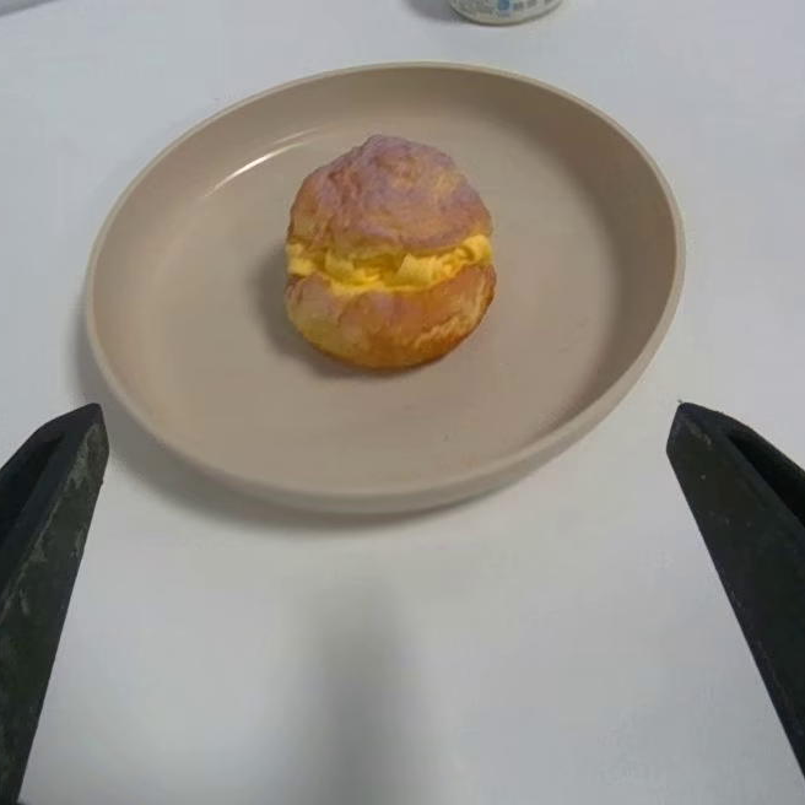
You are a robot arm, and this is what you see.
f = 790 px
By my estimate, the plate is 29.4 centimeters from the camera.
The true width of the plate is 20.1 centimeters.
